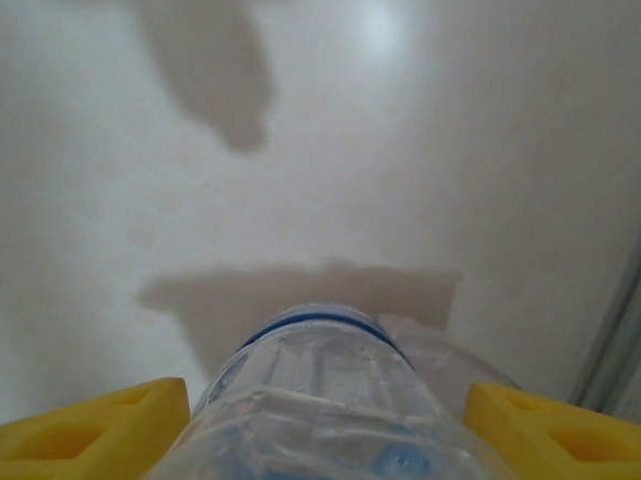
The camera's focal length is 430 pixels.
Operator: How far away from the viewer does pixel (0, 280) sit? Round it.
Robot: 41 centimeters
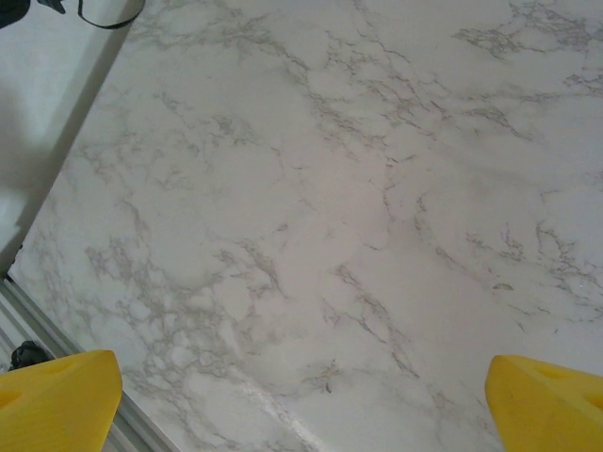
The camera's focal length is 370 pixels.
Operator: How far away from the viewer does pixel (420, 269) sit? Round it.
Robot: 34 centimeters
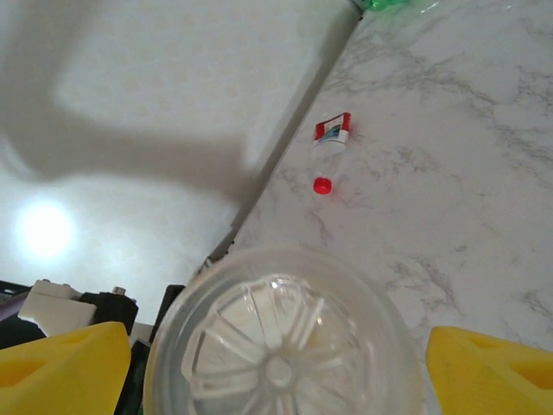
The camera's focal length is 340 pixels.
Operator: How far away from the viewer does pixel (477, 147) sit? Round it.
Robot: 44 centimeters
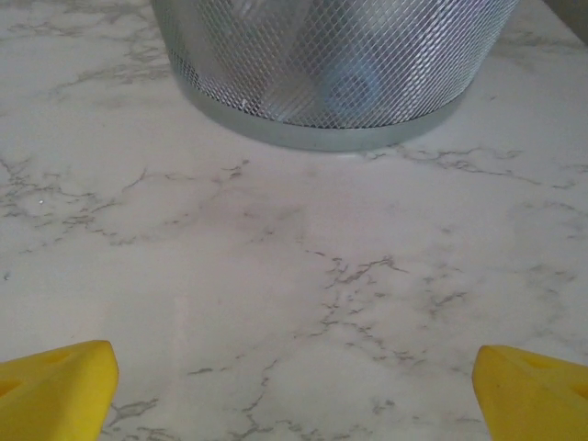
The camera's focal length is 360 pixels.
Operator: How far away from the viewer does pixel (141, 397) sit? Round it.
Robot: 13 centimeters
